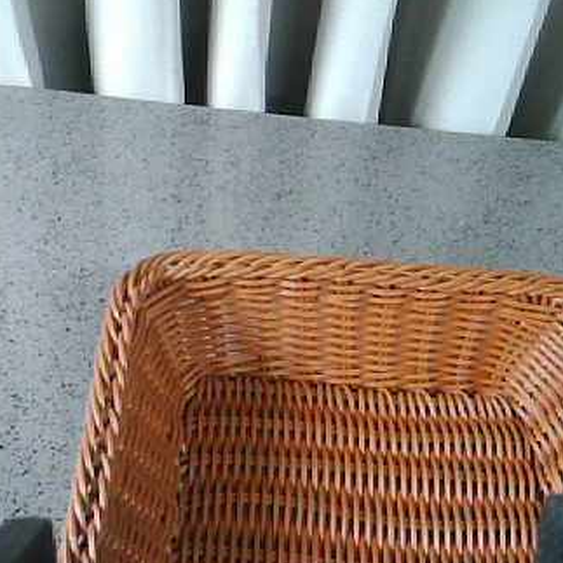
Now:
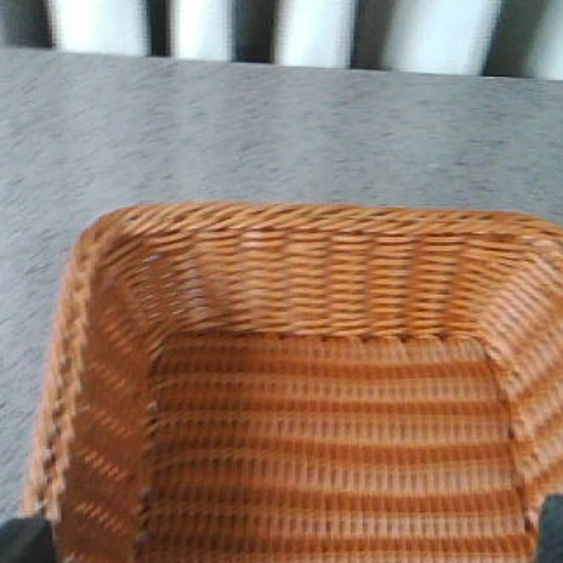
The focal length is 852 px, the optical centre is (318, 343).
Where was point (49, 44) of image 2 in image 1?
[90, 88]
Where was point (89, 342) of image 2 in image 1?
[126, 382]
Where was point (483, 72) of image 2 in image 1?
[511, 133]
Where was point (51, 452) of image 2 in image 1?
[88, 489]
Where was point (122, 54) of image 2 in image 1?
[160, 101]
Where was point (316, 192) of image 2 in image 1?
[345, 243]
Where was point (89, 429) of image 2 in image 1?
[125, 468]
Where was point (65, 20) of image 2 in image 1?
[106, 65]
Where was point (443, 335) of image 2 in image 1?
[472, 392]
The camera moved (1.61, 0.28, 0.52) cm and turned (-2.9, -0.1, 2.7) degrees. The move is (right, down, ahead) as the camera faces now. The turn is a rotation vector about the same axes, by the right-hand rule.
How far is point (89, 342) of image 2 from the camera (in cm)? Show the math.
Match in image 1: (126, 382)
Lens distortion: small
Corrected for the turn = (126, 382) rotated by (2.9, 0.1, -2.7) degrees = (129, 348)
Parallax in x = 129 - 89 = 40 px
Pixels from centre = 129 - 318 = -189 px
Depth = (focal length · move right - pixels from centre · move ahead) / parallax = (852 · 1.61 - (-189) · 0.52) / 40 = (1371.72 - (-98.28)) / 40 = 1470 / 40 = 36.8 cm
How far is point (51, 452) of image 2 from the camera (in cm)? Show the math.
Match in image 1: (88, 489)
Lens distortion: small
Corrected for the turn = (88, 489) rotated by (2.9, 0.1, -2.7) degrees = (97, 455)
Parallax in x = 97 - 51 = 46 px
Pixels from centre = 97 - 318 = -221 px
Depth = (focal length · move right - pixels from centre · move ahead) / parallax = (852 · 1.61 - (-221) · 0.52) / 46 = (1371.72 - (-114.92)) / 46 = 1486.64 / 46 = 32.3 cm
